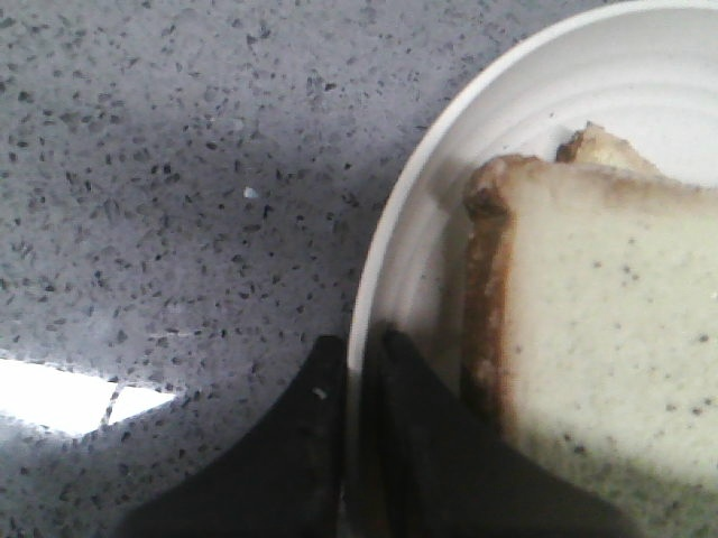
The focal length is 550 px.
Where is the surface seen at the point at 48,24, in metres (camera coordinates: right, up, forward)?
(-0.074, 0.053, 0.133)

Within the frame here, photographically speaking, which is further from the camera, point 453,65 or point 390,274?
point 453,65

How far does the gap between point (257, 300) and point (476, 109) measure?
7.0cm

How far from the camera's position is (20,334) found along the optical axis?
0.123 m

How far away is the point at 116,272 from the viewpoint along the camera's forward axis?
5.06 inches

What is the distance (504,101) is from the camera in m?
0.135

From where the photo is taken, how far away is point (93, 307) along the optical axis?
12.7 cm

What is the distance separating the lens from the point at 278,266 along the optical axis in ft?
0.447

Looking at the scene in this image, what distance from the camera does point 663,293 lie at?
0.104 metres

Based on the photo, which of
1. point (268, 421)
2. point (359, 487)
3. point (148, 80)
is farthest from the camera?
point (148, 80)

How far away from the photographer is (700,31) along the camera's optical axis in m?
0.138

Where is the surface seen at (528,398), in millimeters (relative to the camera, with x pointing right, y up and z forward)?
(31, -28, 102)

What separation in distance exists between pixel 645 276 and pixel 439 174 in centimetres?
5.1

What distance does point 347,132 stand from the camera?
5.67 inches

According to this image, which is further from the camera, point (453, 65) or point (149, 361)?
point (453, 65)

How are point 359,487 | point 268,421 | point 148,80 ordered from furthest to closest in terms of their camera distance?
1. point 148,80
2. point 359,487
3. point 268,421

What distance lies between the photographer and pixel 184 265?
132mm

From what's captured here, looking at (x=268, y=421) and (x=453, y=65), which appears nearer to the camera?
(x=268, y=421)

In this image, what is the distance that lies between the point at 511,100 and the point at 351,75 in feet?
0.137

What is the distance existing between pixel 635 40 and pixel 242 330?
4.72 inches

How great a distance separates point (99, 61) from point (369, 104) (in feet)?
0.220

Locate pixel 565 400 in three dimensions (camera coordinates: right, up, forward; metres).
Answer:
(0.038, -0.029, 0.102)
